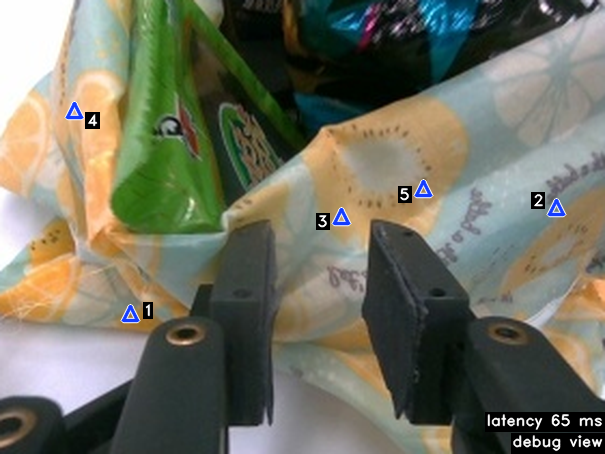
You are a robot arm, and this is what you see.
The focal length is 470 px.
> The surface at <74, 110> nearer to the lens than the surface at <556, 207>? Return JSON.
{"estimate": true}
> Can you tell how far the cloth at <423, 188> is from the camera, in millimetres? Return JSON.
{"estimate_mm": 141}
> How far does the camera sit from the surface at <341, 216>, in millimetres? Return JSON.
{"estimate_mm": 131}
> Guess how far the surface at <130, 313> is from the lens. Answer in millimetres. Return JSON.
{"estimate_mm": 163}
